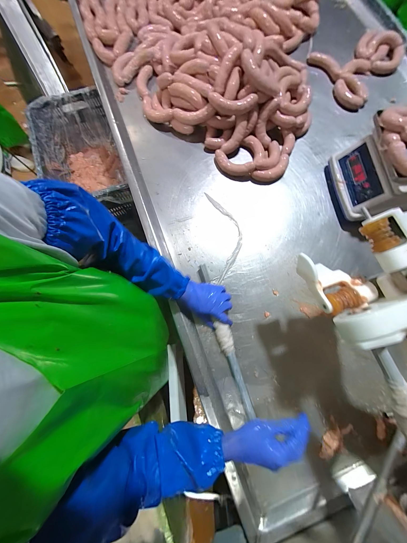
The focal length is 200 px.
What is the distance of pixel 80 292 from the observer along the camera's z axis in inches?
10.16

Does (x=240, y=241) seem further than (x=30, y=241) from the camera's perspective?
Yes

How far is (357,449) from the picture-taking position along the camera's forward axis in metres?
0.519

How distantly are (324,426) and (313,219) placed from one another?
1.893 ft

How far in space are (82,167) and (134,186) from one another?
2.091ft

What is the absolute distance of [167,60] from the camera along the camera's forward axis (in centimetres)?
70.3

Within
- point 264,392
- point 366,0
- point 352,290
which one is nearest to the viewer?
point 352,290

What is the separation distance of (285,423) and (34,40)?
1848 mm

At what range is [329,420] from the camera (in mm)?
521

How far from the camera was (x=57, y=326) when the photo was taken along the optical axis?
224 mm

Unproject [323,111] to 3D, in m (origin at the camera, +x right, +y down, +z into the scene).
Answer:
(0.441, -0.586, 0.716)

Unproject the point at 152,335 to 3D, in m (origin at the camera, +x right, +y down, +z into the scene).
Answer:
(-0.112, 0.140, 0.462)

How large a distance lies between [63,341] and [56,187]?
209 mm

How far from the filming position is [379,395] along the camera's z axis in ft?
1.754

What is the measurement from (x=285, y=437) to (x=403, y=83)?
1.230 m

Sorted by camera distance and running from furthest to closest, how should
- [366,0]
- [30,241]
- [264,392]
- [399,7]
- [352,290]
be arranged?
[399,7] > [366,0] > [264,392] > [352,290] > [30,241]

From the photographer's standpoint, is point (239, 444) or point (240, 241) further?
point (240, 241)

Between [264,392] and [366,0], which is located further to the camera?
[366,0]

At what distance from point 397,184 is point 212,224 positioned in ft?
1.577

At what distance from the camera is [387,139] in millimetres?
484

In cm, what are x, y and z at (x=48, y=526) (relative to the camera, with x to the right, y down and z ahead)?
(-16.4, 27.0, 23.1)

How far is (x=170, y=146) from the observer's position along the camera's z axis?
27.94 inches

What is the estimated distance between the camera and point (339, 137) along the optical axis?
69.0 centimetres
